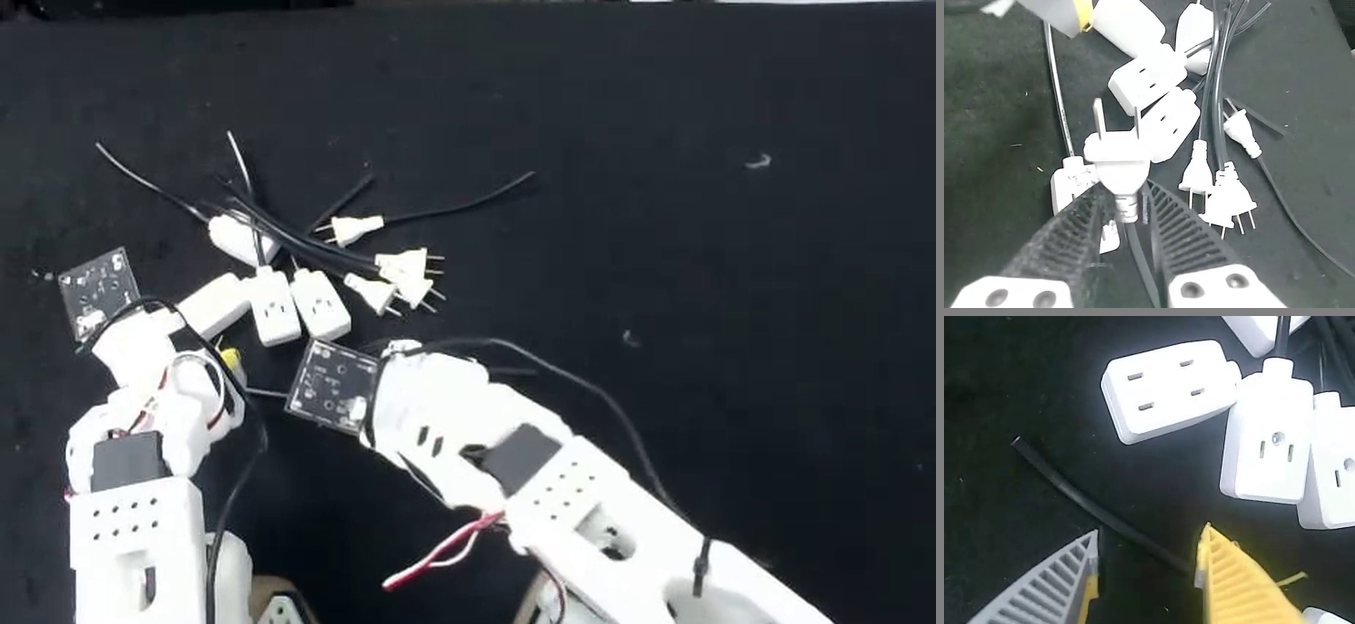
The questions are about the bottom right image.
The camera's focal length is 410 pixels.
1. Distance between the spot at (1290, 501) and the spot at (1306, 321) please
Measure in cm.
Around 7.6 centimeters
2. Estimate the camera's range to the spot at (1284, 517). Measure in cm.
Around 17.9 centimeters
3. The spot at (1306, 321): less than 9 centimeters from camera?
No
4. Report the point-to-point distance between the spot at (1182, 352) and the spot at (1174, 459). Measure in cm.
Around 4.3 centimeters
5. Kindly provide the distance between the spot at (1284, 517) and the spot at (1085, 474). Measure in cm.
Around 8.7 centimeters
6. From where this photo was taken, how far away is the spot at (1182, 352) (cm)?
Around 15.9 centimeters
